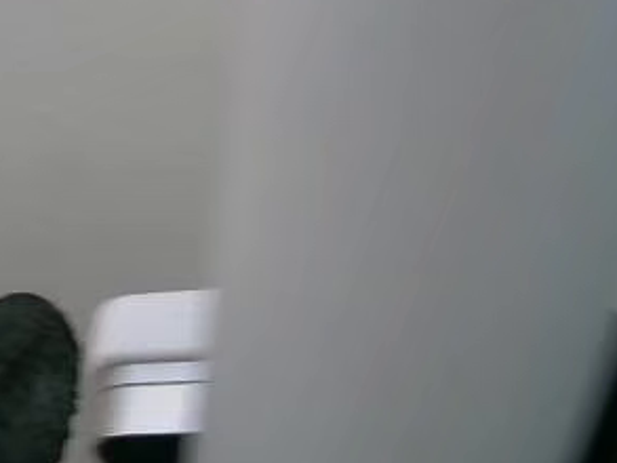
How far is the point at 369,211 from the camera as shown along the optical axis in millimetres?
64

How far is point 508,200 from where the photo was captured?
64 millimetres

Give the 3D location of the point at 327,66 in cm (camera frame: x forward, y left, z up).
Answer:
(6.2, -0.1, 1.2)

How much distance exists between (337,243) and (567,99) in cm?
1.9

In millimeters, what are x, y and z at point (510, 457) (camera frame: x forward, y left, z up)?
(73, -17, -19)

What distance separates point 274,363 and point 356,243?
0.013 m

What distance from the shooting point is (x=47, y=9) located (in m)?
0.289

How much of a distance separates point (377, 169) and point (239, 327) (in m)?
0.018

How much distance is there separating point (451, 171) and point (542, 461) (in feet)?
0.093

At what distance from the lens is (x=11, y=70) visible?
293 millimetres

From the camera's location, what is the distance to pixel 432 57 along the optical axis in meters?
0.061

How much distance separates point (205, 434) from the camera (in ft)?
0.250

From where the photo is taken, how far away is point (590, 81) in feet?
0.208

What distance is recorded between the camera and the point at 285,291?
0.222 ft

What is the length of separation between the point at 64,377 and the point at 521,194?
0.045m

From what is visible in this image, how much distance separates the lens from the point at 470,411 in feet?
0.229

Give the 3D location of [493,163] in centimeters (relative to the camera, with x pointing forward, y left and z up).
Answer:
(6.3, -1.3, 0.5)
